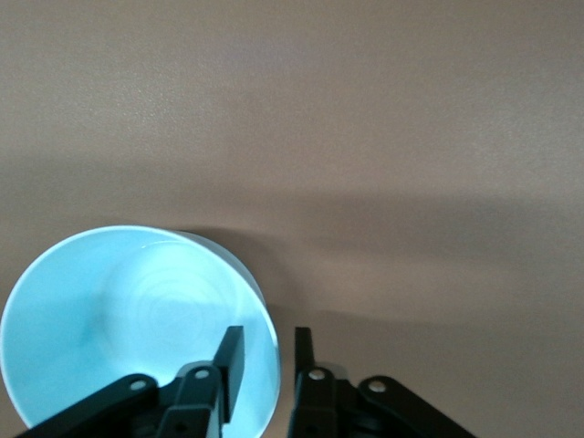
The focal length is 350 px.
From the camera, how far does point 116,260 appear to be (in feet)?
0.559

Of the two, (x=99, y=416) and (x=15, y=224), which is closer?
(x=99, y=416)

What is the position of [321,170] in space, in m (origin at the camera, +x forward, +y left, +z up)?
(0.172, -0.013, 0.024)

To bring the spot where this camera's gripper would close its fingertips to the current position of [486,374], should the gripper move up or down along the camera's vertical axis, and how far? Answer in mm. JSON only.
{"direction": "down", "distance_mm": 22}

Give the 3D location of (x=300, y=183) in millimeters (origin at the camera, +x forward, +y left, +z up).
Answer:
(173, -3, 18)

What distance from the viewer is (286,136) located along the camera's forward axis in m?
0.170

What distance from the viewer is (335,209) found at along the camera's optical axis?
0.175 m

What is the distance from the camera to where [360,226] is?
176 mm

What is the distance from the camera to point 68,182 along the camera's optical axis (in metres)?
0.177

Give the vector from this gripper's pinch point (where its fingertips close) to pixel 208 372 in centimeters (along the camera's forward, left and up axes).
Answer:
(-4.4, 1.8, 0.8)

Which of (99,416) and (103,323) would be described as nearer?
(99,416)

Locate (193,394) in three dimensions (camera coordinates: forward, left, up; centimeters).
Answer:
(10.8, 3.1, -5.4)

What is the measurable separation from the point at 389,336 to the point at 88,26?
213 mm

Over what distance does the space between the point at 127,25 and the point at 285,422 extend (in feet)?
0.721

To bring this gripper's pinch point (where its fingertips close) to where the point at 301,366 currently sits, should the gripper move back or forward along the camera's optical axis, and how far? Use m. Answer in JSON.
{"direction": "back", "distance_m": 0.038}

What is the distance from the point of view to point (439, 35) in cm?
16.1

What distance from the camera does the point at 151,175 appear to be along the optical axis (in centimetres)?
17.5

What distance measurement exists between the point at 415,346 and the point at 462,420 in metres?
0.051

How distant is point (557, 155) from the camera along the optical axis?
16.7 cm

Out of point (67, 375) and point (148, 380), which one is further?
point (67, 375)

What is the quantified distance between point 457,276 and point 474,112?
80 millimetres

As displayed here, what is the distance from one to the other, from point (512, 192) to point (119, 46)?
20.2 centimetres

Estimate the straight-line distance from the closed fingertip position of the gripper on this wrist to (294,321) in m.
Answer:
0.024

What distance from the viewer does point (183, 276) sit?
175 millimetres
